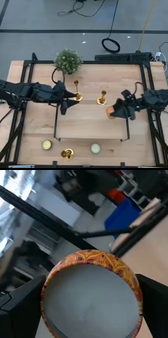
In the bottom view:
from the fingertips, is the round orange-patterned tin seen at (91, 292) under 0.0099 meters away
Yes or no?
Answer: No
